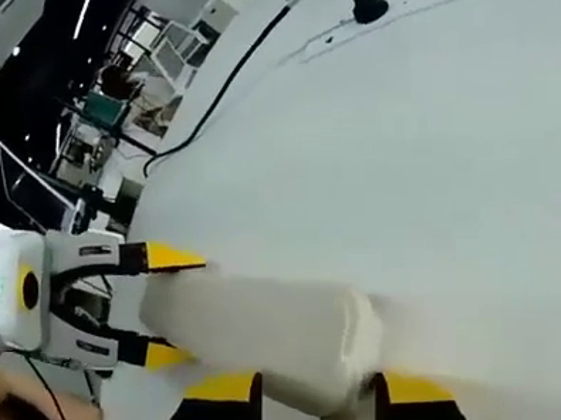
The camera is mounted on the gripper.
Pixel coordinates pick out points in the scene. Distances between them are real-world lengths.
Point (450, 297) lies at a distance from point (110, 53) of about 5.70m.
Along the camera's viewing axis, point (409, 57) is 0.18m out.
The range from the camera to point (469, 307) is 0.10m.
Point (450, 297) sits 0.11m from the camera.
The estimated depth of point (521, 196) from the camera is 0.10m.
